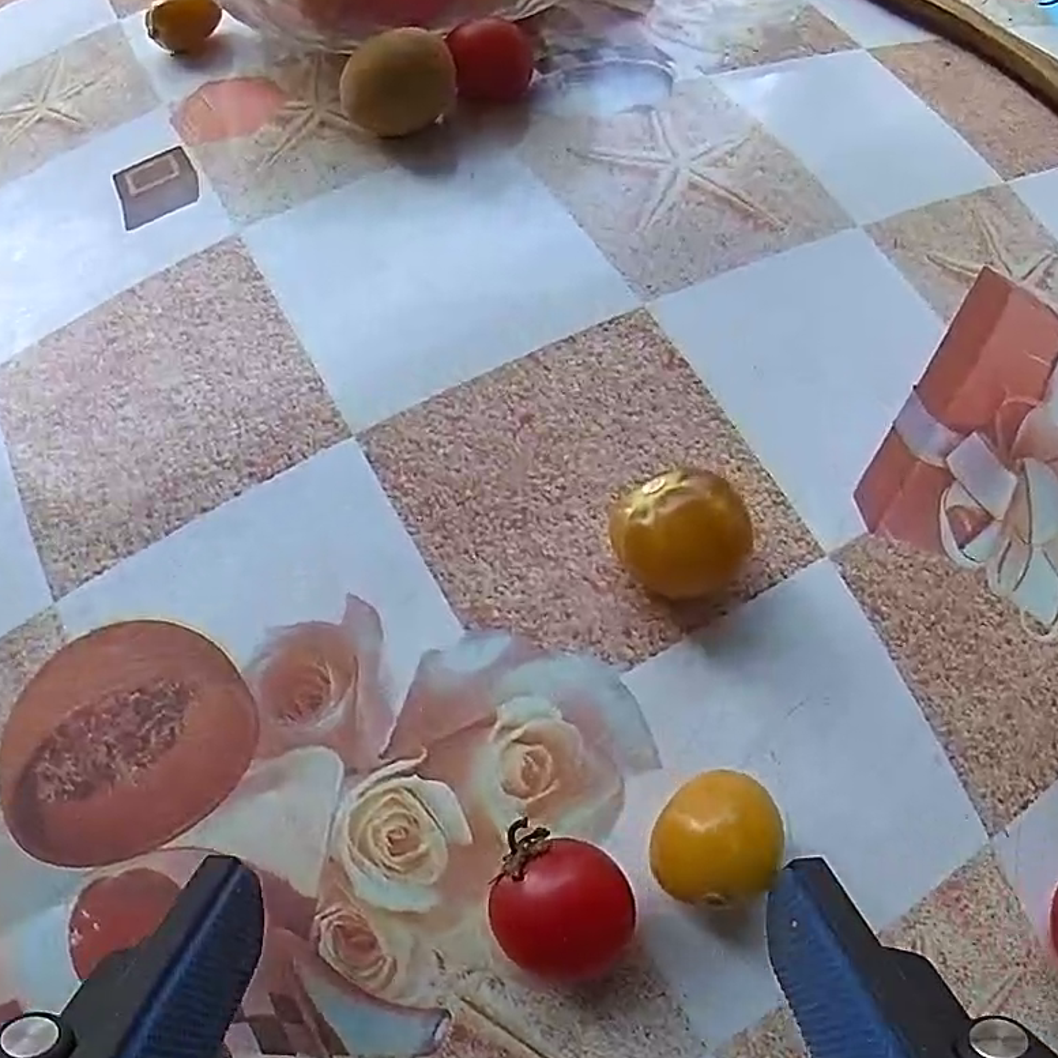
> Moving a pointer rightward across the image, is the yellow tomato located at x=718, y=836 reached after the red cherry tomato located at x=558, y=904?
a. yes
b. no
a. yes
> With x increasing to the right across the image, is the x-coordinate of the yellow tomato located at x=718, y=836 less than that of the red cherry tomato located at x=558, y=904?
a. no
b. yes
a. no
